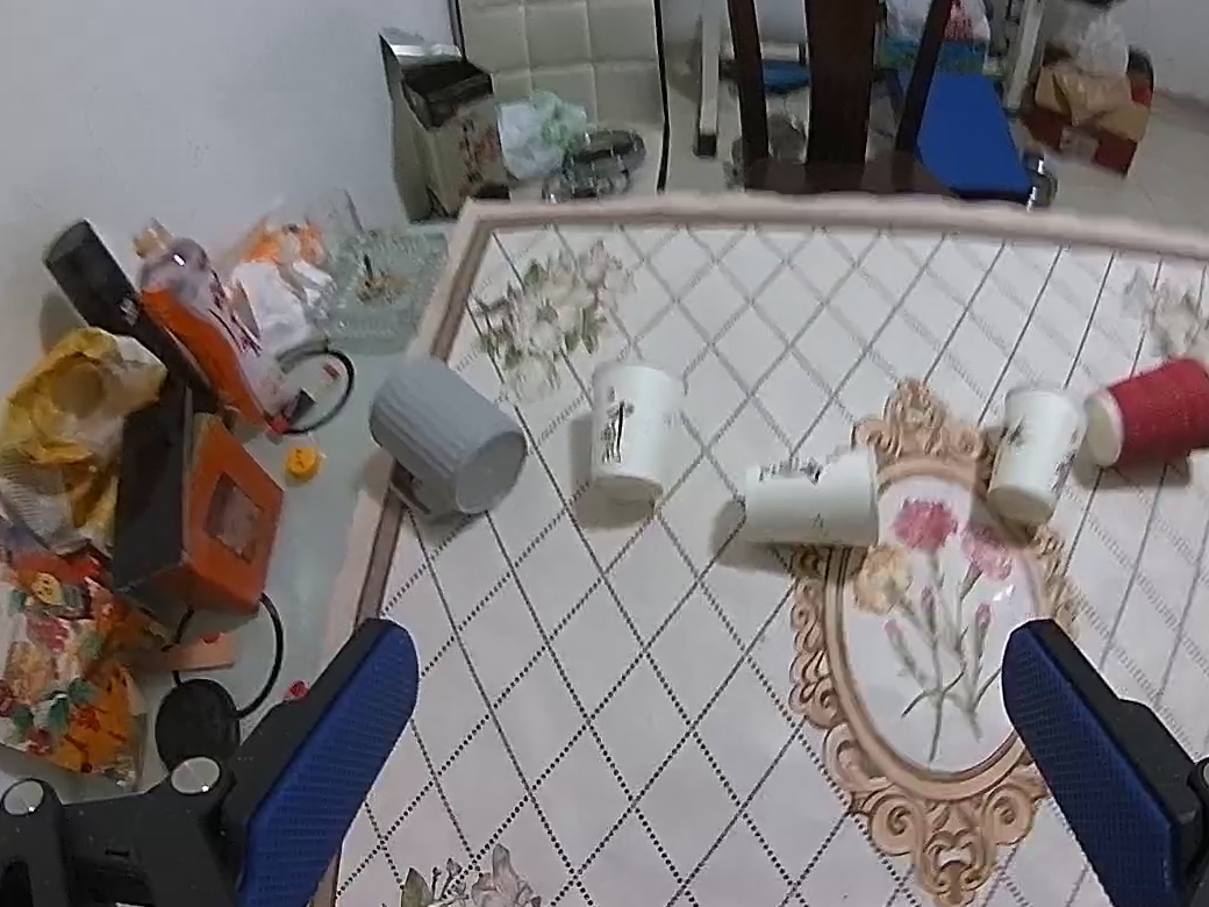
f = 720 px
Q: Suppose a half-photo thumbnail must exclude the white paper cup located at <800, 500>. Which half, left or right, should it show?
A: left
Q: If this photo were rotated 180 degrees, would the grey ribbed cup located at <451, 437> end up to the right or left of the white paper cup located at <800, 500>?
A: right
